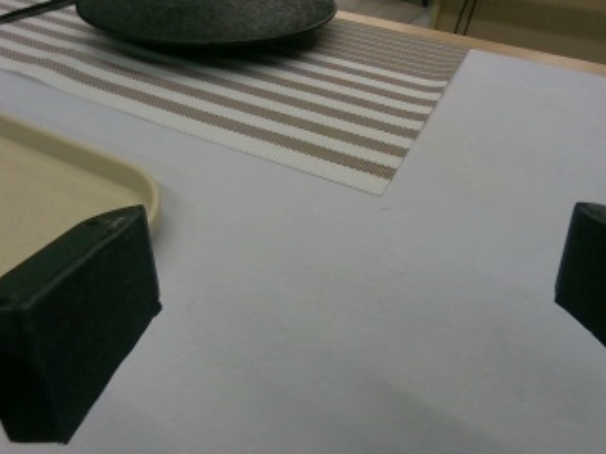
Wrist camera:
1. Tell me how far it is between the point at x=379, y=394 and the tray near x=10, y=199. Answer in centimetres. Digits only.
17.9
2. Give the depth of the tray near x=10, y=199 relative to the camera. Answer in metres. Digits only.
0.191
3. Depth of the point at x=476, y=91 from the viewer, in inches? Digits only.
11.1
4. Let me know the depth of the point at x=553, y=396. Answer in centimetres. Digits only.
12.5
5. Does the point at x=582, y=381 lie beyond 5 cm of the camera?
yep
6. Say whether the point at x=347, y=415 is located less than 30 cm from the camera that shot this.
yep
